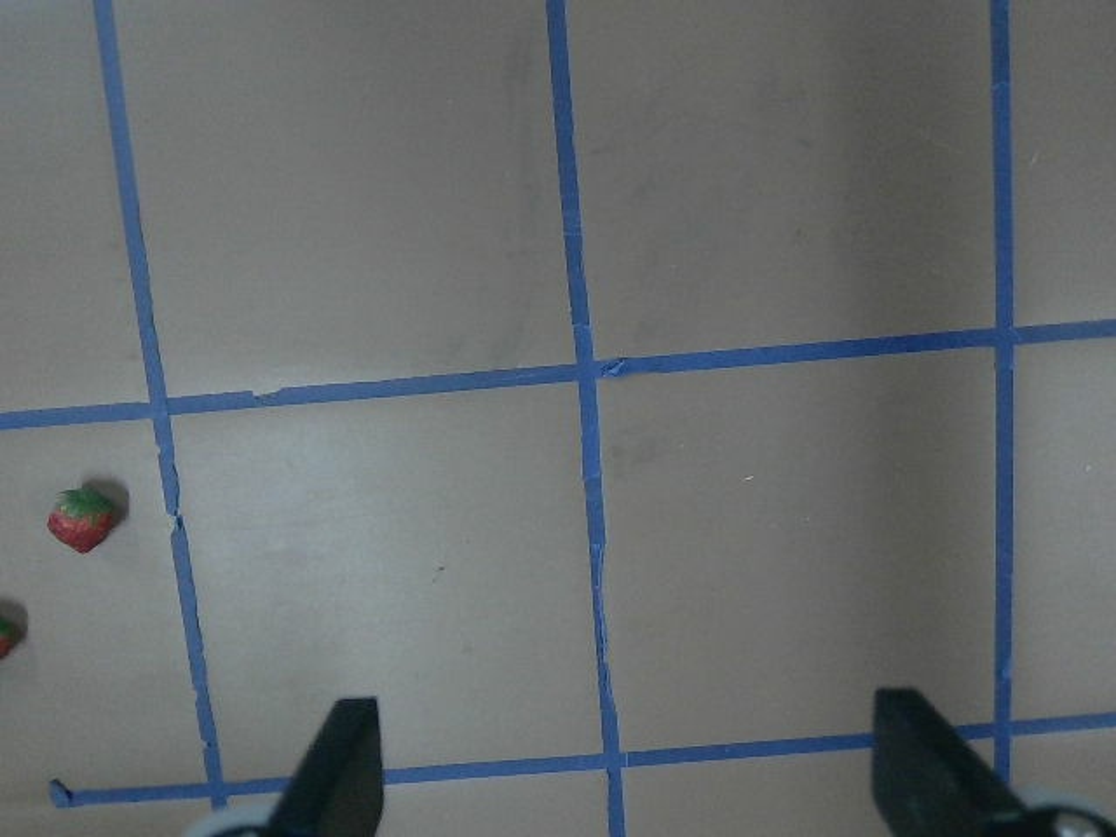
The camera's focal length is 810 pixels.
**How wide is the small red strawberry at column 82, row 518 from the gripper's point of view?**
3 centimeters

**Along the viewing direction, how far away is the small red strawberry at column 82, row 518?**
44 centimeters

